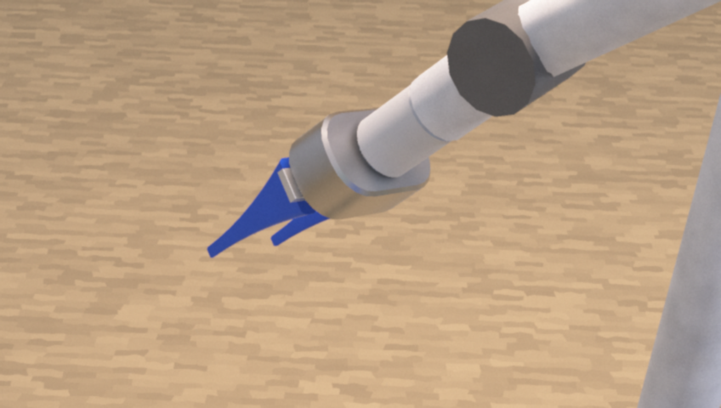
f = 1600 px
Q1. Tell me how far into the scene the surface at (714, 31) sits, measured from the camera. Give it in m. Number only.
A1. 1.93

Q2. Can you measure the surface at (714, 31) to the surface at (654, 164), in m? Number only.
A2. 0.36

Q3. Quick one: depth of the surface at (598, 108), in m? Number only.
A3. 1.74

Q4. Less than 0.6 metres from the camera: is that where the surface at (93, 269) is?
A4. No.

